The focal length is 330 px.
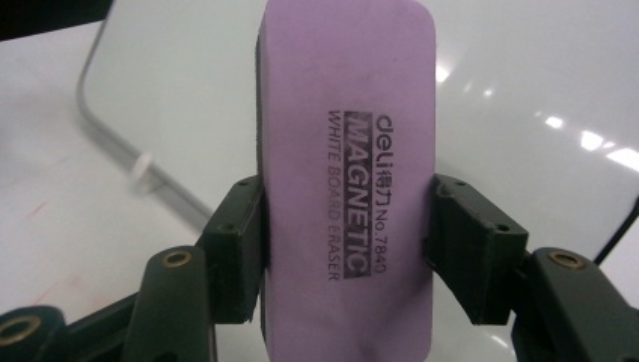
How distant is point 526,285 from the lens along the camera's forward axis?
0.228 feet

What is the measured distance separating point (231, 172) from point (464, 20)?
0.176m

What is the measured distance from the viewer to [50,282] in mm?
219

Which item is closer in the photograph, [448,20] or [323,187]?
[323,187]

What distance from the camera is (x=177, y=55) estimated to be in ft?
0.854

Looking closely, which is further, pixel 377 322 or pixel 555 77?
pixel 555 77

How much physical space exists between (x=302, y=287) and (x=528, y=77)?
6.32 inches

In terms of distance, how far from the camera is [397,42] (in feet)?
0.297

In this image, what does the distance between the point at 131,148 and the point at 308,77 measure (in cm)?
24.1

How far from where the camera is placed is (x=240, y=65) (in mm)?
237

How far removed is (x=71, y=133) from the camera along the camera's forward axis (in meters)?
0.315

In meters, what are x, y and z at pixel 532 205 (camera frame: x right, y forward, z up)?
(0.109, 0.166, -0.013)

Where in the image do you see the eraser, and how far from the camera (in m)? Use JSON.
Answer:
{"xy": [347, 151], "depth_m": 0.089}

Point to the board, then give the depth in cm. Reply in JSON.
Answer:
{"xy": [528, 91], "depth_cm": 16.8}

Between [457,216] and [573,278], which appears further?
[457,216]

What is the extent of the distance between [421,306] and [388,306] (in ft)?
0.036

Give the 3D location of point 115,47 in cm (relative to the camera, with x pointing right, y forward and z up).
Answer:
(-17.9, 28.7, 11.7)

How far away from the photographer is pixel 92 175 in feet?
0.933

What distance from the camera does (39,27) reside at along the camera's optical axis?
43.6 centimetres
